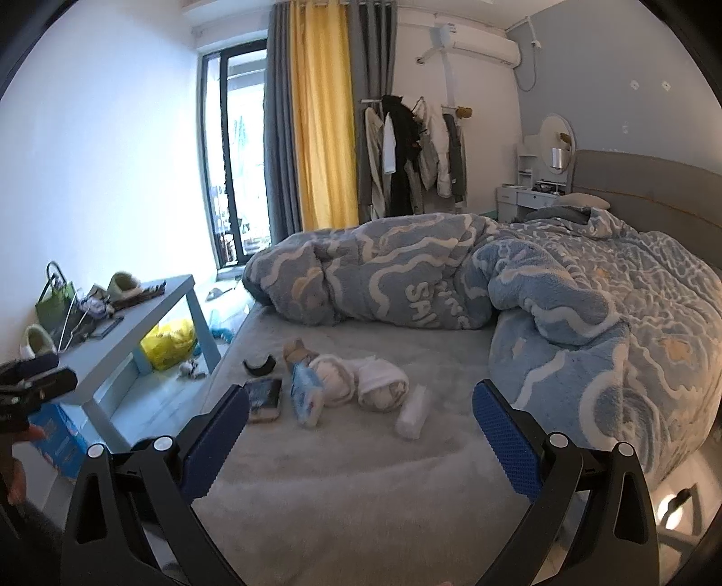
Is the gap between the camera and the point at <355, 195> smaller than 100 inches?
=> Yes
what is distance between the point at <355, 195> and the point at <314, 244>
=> Approx. 64.6 inches
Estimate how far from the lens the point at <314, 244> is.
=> Approx. 21.9 inches
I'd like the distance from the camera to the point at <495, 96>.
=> Approx. 72.5 inches
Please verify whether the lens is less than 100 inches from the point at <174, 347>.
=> Yes
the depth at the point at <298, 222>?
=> Approx. 80.4 inches
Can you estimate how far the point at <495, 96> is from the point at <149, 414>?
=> Approx. 133.9 inches
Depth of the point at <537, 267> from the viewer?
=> Approx. 12.7 inches
